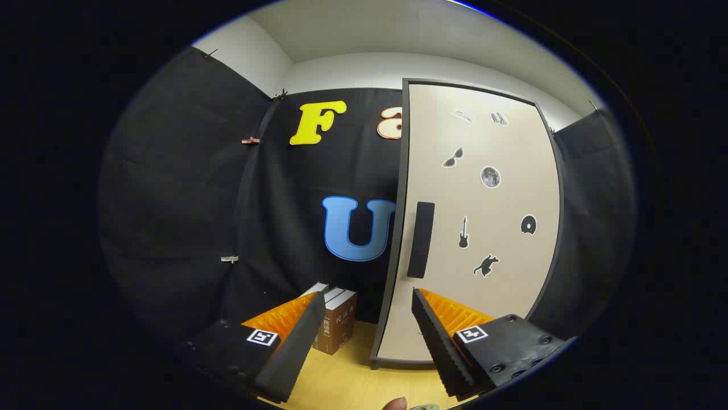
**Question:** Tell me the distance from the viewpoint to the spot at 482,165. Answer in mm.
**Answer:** 301 mm.

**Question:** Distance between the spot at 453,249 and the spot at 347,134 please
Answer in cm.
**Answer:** 80.6 cm.

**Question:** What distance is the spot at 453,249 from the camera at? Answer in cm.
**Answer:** 30.3 cm.

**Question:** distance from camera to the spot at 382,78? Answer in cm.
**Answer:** 92.8 cm.

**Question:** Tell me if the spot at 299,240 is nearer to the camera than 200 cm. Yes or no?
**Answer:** Yes.

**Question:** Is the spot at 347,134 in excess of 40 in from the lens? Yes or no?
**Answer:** No.

